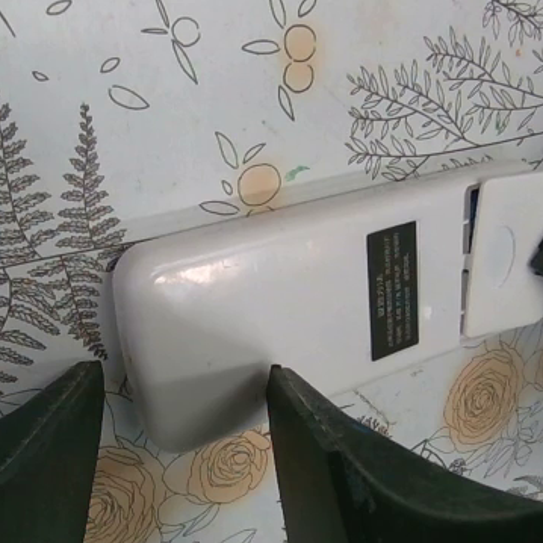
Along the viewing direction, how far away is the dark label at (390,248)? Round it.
16 centimetres
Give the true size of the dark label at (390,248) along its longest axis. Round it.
4 centimetres
